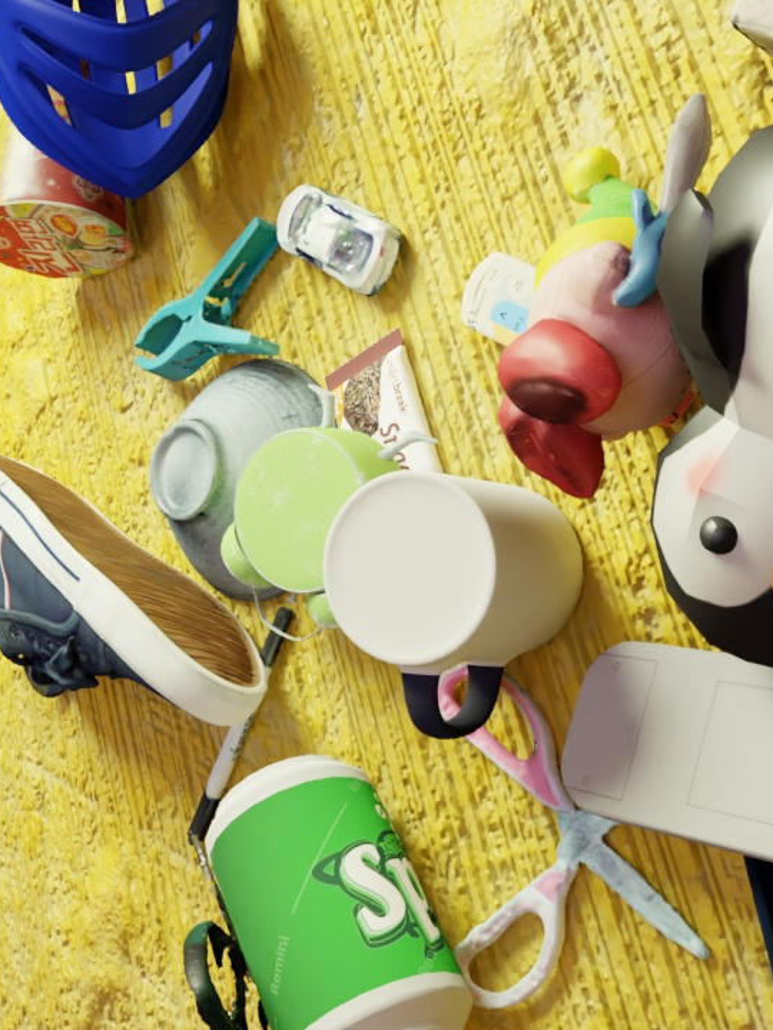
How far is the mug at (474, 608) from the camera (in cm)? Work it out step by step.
Opposite edges: (452, 475), (452, 739)
Real span ≈ 11.3 cm
Apparent span = 739 - 475 = 264 px
Focal length ≈ 1310 px
Depth = focal length × real span / apparent span = 1310 × 11.3 / 264 = 56.1 cm
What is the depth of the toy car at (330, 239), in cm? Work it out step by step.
Opposite edges: (281, 204), (392, 270)
Real span ≈ 6.8 cm
Apparent span = √((392 - 281)² + (270 - 204)²) = 129 px
Depth = focal length × real span / apparent span = 1310 × 6.8 / 129 = 69.1 cm
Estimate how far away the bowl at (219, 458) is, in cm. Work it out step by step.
Opposite edges: (275, 358), (217, 591)
Real span ≈ 13.0 cm
Apparent span = √((275 - 217)² + (591 - 358)²) = 240 px
Depth = focal length × real span / apparent span = 1310 × 13.0 / 240 = 71.0 cm
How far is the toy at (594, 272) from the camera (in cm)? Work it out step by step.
Opposite edges: (703, 96), (542, 479)
Real span ≈ 16.3 cm
Apparent span = √((703 - 542)² + (479 - 96)²) = 415 px
Depth = focal length × real span / apparent span = 1310 × 16.3 / 415 = 51.5 cm
